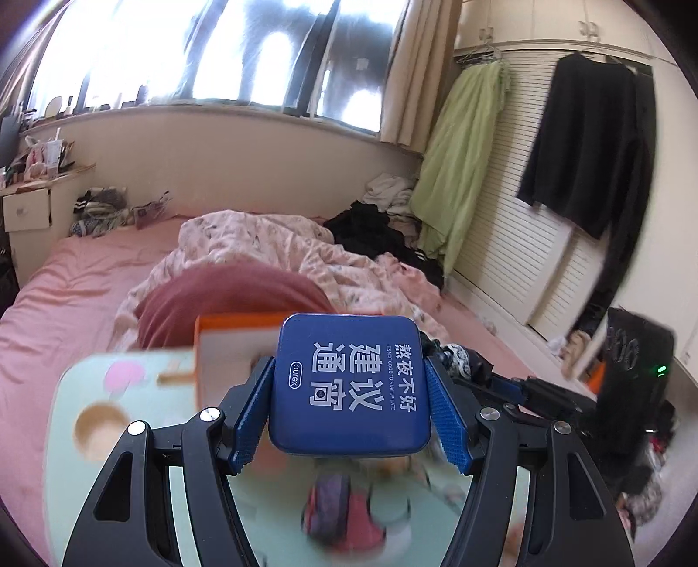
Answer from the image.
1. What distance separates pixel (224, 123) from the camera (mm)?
998
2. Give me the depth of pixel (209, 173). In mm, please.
1098
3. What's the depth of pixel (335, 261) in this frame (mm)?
816
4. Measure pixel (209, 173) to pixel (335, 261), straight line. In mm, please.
848
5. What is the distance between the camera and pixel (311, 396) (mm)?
94
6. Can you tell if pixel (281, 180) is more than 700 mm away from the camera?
Yep.
